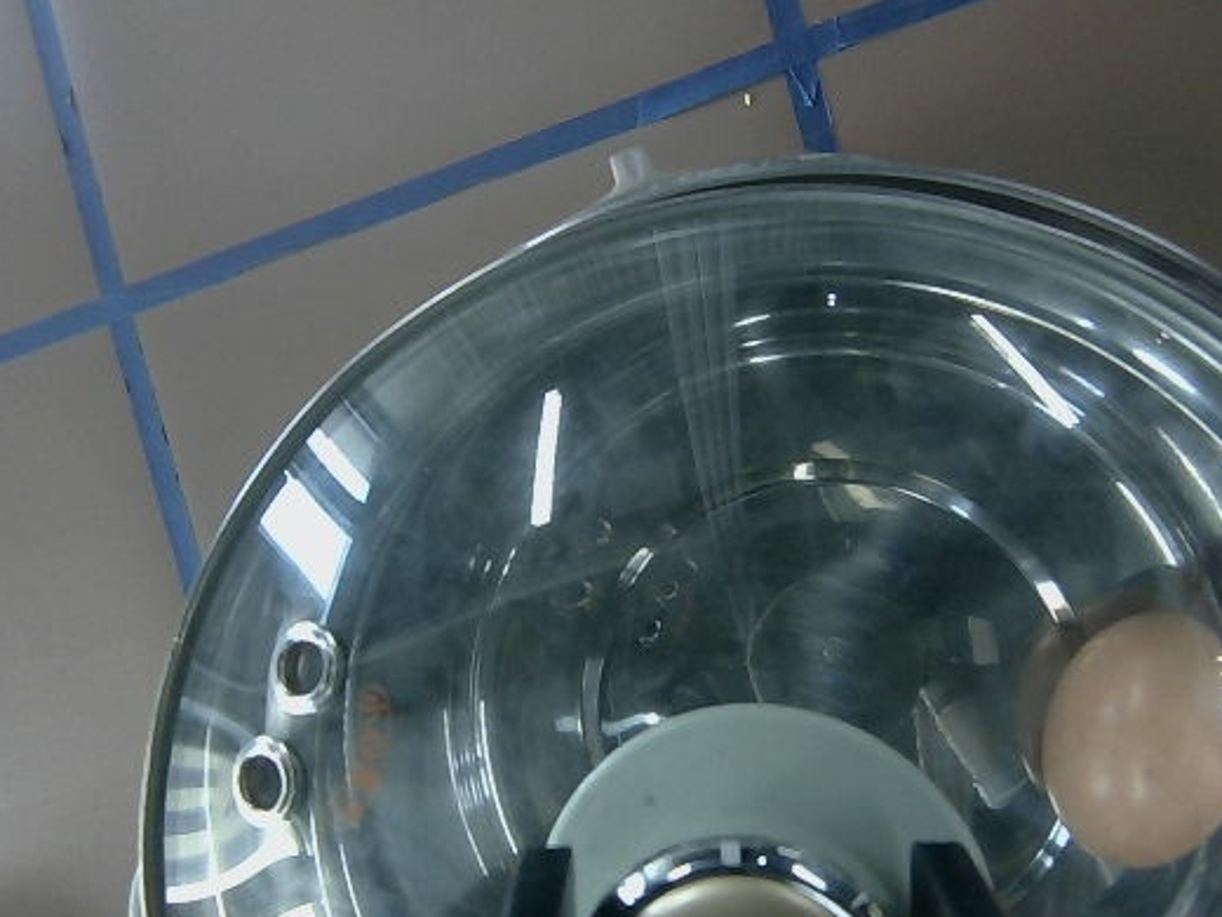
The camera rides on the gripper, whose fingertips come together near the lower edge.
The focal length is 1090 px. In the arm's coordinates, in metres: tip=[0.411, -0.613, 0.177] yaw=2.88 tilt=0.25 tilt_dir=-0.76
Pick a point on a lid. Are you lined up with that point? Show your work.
Lid: at (849, 476)
Going straight down, the gripper lands at: (741, 906)
Gap right in the picture ≈ 0.010 m
Gap up in the picture ≈ 0.069 m
Picture right, in the arm's axes = (cos(yaw), sin(yaw)) = (cos(2.88), sin(2.88)) = (-0.966, 0.259)
Picture up, in the arm's axes = (-sin(yaw), cos(yaw)) = (-0.259, -0.966)
Move = gap right * picture right + gap up * picture up = 0.010 * (-0.966, 0.259) + 0.069 * (-0.259, -0.966) = (-0.028, -0.064) m
Goal = tip + move = (0.411, -0.613) + (-0.028, -0.064) = (0.383, -0.677) m
Length of the move = sqrt((-0.028)^2 + (-0.064)^2) = 0.070 m
Lined up (within 0.02 m)? 0.070 >= 0.02, so no
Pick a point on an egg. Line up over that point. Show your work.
Egg: at (1140, 741)
Going straight down, the gripper lands at: (741, 906)
Gap right in the picture ≈ 0.073 m
Gap up in the picture ≈ 0.008 m
Picture right, in the arm's axes = (cos(yaw), sin(yaw)) = (cos(2.88), sin(2.88)) = (-0.966, 0.259)
Picture up, in the arm's axes = (-sin(yaw), cos(yaw)) = (-0.259, -0.966)
Move = gap right * picture right + gap up * picture up = 0.073 * (-0.966, 0.259) + 0.008 * (-0.259, -0.966) = (-0.073, 0.011) m
Goal = tip + move = (0.411, -0.613) + (-0.073, 0.011) = (0.338, -0.602) m
Length of the move = sqrt((-0.073)^2 + 0.011^2) = 0.074 m
Lined up already (within 0.02 m)? 0.074 >= 0.02, so no
